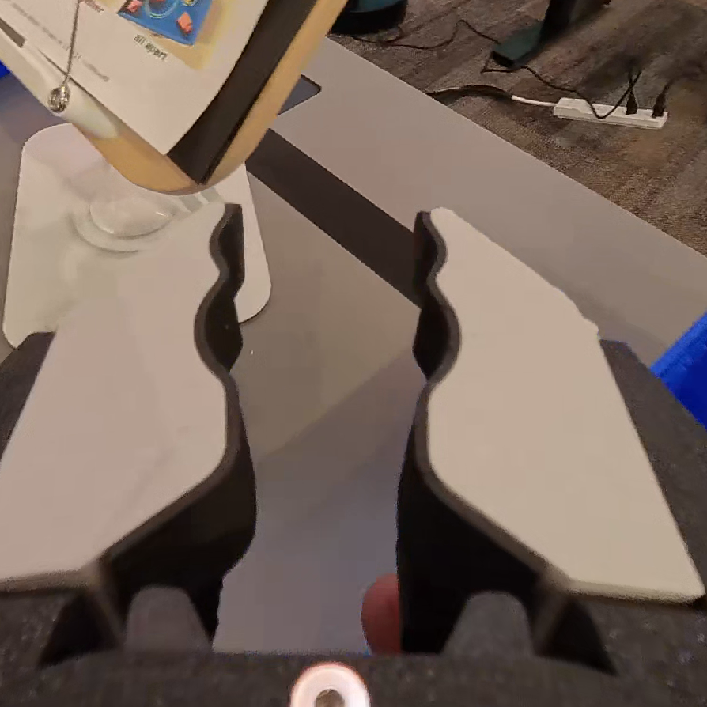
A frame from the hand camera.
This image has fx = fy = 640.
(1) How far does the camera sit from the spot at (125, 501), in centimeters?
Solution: 7.0 centimeters or so.
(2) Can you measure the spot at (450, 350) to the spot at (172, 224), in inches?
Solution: Roughly 15.1 inches.
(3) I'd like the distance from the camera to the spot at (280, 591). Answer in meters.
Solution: Depth: 0.325 meters.
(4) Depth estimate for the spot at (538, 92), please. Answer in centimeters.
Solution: Looks like 175.1 centimeters.
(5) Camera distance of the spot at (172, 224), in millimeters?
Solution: It's about 435 millimeters away.
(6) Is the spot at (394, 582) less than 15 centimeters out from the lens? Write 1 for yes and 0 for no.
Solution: 0
